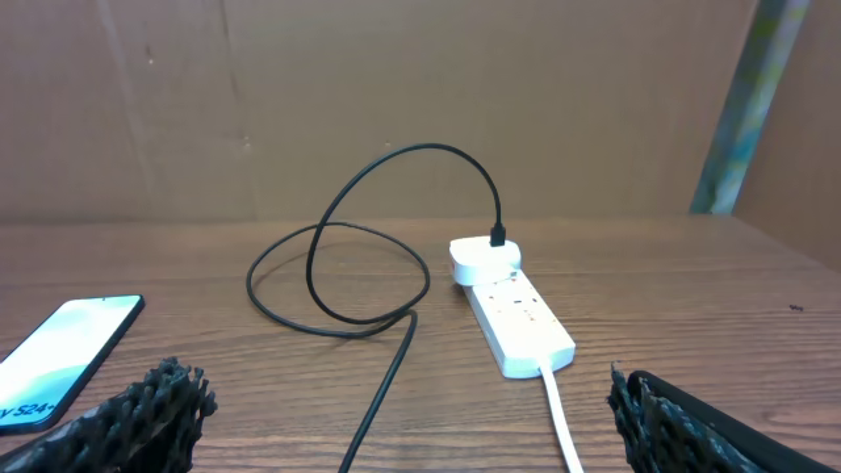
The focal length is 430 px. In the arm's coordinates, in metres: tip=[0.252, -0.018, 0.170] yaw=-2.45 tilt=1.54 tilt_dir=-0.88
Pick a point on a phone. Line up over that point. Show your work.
Phone: pixel (47, 368)
Going straight down, the gripper lands: below the image
Gap right in the image ~ -0.294 m
Gap up in the image ~ 0.183 m
Image right, in the arm's axes = (cos(yaw), sin(yaw)) = (cos(-2.45), sin(-2.45)) = (-0.770, -0.638)
Image up, in the arm's axes = (-sin(yaw), cos(yaw)) = (0.638, -0.770)
Move = gap right * image right + gap up * image up = -0.294 * (-0.770, -0.638) + 0.183 * (0.638, -0.770) = (0.343, 0.047) m
New position = tip + move = (0.252, -0.018) + (0.343, 0.047) = (0.595, 0.029) m
Length of the move = sqrt(0.343**2 + 0.047**2) = 0.346 m
Lined up before moving (within 0.02 m)? 0.346 >= 0.02, so no
